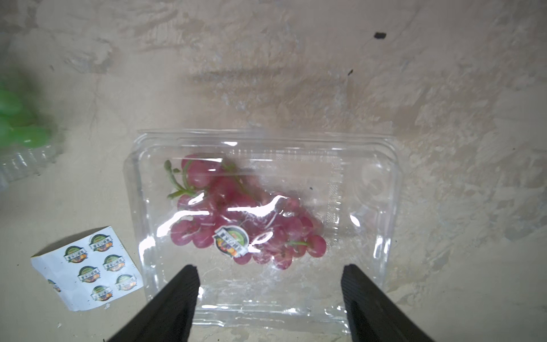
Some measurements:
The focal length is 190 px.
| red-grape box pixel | x=369, y=207 |
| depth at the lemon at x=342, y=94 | Not in view |
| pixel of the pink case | Not in view |
